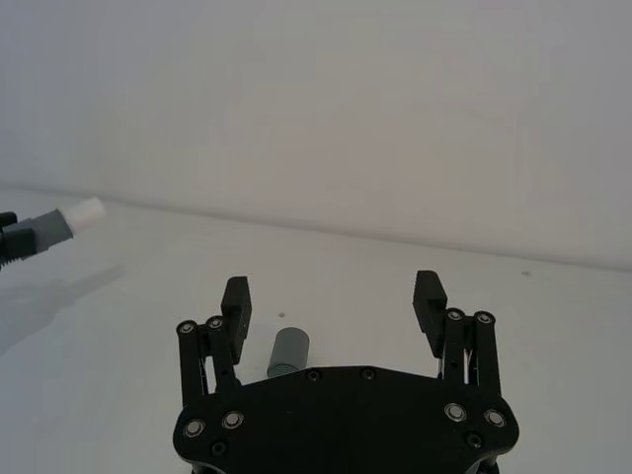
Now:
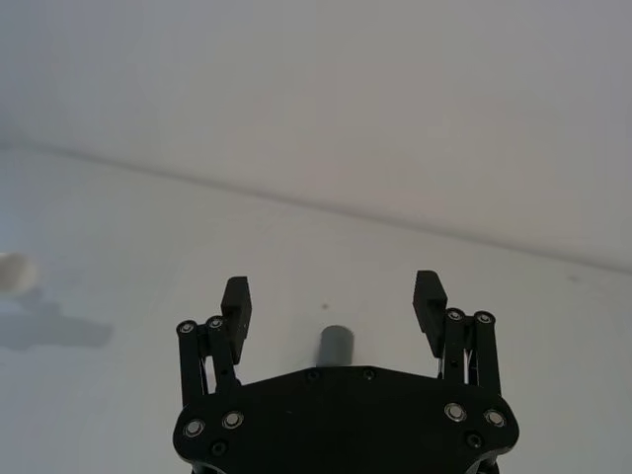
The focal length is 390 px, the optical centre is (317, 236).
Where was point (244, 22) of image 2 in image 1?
[188, 47]
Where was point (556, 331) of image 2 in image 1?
[504, 319]
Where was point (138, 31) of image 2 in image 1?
[87, 60]
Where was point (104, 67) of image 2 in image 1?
[54, 97]
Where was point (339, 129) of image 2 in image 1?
[286, 144]
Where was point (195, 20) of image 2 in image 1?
[141, 47]
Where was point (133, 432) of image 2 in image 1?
[68, 450]
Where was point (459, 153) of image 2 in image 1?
[400, 159]
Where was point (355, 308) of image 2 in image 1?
[307, 312]
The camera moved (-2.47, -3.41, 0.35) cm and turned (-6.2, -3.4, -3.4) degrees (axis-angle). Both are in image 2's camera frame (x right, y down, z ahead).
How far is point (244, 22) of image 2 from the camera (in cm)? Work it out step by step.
Same point in image 1: (188, 47)
Lens distortion: small
Corrected for the turn = (188, 47) rotated by (6.2, 3.4, 3.4) degrees = (219, -11)
Shift in y = -11 - 22 = -33 px
Pixels from centre = -11 - 236 = -247 px
Depth = (focal length * move down - pixels from centre * move ahead) / shift = (390 * (-3.41) - (-247) * 0.35) / (-33) = (-1329.9 - (-86.45)) / (-33) = -1243.45 / (-33) = 37.7 cm
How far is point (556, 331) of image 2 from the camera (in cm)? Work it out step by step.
Same point in image 1: (504, 319)
Lens distortion: small
Corrected for the turn = (504, 319) rotated by (6.2, 3.4, 3.4) degrees = (525, 289)
Shift in y = 289 - 331 = -42 px
Pixels from centre = 289 - 236 = 53 px
Depth = (focal length * move down - pixels from centre * move ahead) / shift = (390 * (-3.41) - 53 * 0.35) / (-42) = (-1329.9 - 18.55) / (-42) = -1348.45 / (-42) = 32.1 cm
